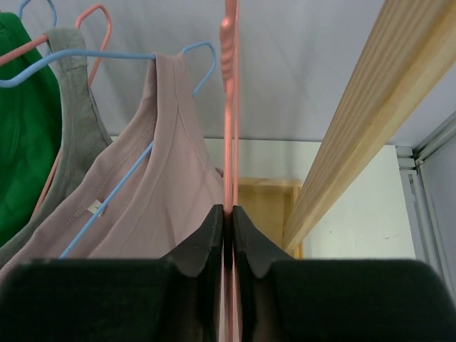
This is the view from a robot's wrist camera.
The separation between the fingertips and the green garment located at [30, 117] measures 21.9 centimetres.
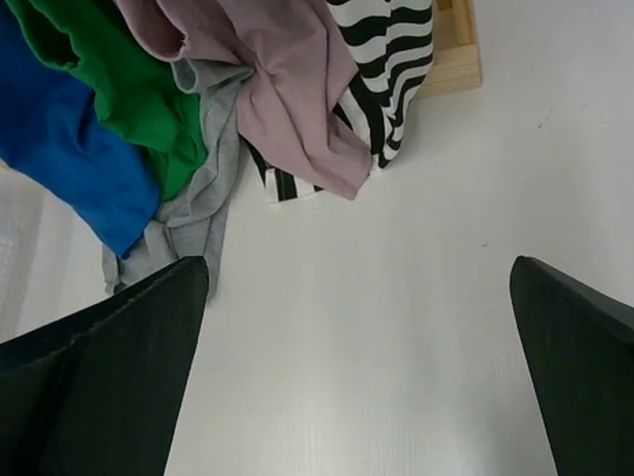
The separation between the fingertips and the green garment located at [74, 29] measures 33.2 centimetres.
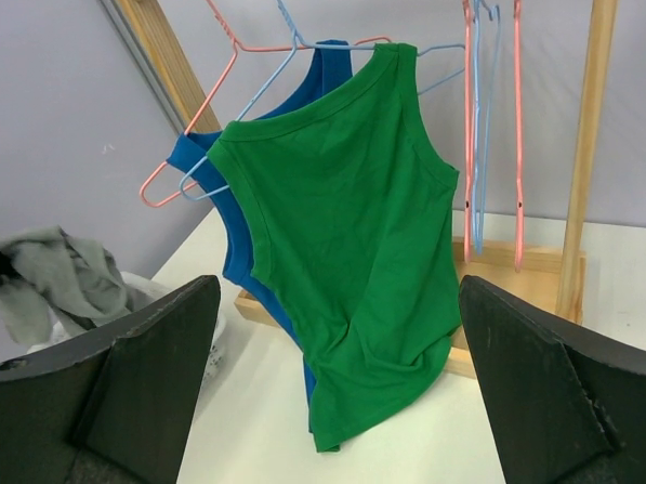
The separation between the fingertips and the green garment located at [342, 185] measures 42.3 centimetres.
